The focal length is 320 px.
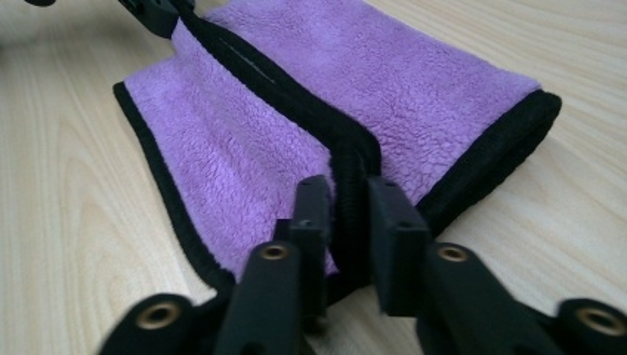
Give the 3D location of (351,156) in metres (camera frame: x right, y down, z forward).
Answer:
(0.012, -0.007, 0.104)

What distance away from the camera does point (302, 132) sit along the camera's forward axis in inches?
5.19

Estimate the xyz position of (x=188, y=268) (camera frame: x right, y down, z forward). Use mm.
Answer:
(-51, 37, 131)

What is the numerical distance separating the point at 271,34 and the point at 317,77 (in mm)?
53

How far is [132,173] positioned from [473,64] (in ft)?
0.600

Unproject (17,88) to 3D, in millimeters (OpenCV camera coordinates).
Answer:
(-231, -70, 250)

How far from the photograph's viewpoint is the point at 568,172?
0.137 metres

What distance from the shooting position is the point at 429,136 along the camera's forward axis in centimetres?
12.1

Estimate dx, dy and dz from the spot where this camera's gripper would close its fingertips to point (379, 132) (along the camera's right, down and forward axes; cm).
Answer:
(1.9, -2.5, 2.3)

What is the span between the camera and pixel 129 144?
0.192 m

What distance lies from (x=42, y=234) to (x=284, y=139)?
138 millimetres

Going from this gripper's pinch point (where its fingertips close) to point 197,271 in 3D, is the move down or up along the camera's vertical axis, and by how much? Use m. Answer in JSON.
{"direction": "down", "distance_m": 0.028}

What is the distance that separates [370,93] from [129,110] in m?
0.147

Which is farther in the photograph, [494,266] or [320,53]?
[320,53]

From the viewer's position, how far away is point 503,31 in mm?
194

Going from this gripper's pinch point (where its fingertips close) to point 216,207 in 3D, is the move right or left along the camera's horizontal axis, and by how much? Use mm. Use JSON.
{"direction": "left", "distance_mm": 50}

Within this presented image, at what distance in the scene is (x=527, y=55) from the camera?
18.0 centimetres

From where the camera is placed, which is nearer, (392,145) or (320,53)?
(392,145)

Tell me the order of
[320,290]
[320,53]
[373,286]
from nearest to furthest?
[320,290]
[373,286]
[320,53]

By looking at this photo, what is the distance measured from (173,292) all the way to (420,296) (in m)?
0.100

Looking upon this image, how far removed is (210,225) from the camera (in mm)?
133

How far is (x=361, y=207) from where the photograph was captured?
93 mm

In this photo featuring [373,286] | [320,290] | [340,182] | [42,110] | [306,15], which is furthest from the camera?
[42,110]

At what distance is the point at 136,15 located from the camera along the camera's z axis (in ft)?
0.642

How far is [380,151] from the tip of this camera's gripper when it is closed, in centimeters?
2.6

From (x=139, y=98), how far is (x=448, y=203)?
0.191 meters
